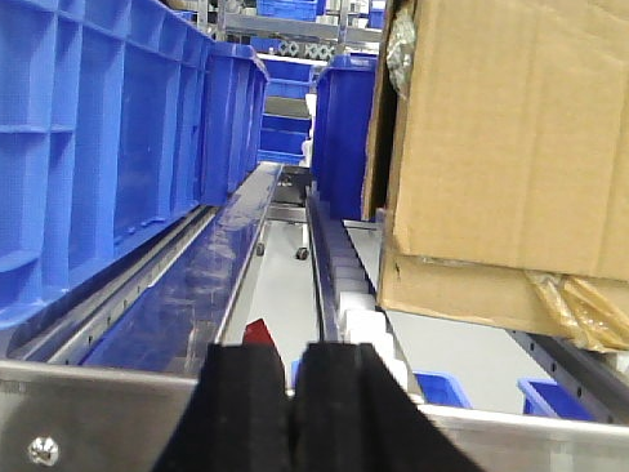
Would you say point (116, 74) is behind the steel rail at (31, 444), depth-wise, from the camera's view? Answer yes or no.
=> Yes.
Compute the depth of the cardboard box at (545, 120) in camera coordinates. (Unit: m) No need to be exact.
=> 0.33 m.
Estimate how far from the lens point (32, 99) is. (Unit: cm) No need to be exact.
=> 25 cm.
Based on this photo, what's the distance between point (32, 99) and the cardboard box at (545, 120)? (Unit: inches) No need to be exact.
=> 10 in.
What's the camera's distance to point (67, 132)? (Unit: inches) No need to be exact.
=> 11 in.
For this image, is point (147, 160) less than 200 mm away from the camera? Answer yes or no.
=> No.
